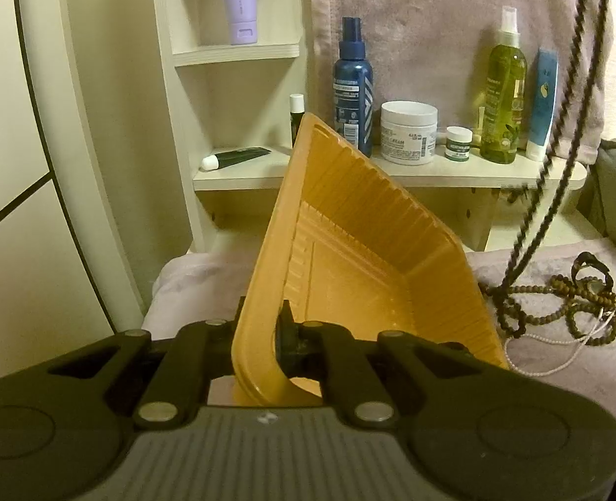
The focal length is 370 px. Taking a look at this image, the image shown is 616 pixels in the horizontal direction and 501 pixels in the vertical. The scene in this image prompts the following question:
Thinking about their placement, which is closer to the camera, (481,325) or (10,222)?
(481,325)

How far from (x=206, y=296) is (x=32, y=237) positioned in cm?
24.8

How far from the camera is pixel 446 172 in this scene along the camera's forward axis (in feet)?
1.192

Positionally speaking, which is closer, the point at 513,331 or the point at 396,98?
the point at 513,331

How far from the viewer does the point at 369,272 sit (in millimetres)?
331

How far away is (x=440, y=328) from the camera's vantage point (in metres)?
0.303

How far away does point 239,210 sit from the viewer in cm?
46.7

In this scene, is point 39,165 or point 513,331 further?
point 39,165

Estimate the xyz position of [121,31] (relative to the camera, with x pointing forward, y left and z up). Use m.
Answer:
(0.342, 0.218, 0.260)

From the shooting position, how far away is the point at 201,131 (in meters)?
0.379

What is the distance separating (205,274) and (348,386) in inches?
13.02

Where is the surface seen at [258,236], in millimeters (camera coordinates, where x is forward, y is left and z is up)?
(441, 59, 17)

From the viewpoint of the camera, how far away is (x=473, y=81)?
1.208ft

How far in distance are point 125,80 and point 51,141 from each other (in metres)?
0.128

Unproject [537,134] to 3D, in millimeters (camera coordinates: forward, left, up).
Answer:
(376, -290, 134)

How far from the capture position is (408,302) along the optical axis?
1.134 feet

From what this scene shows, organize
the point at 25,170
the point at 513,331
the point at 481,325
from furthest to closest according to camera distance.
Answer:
the point at 25,170
the point at 513,331
the point at 481,325

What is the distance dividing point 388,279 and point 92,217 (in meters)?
0.395

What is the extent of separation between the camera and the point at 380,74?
365mm

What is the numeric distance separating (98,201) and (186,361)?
0.447 metres

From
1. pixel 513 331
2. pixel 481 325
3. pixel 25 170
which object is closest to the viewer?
pixel 481 325

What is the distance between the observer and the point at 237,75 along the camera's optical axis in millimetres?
382

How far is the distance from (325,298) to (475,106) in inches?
12.10
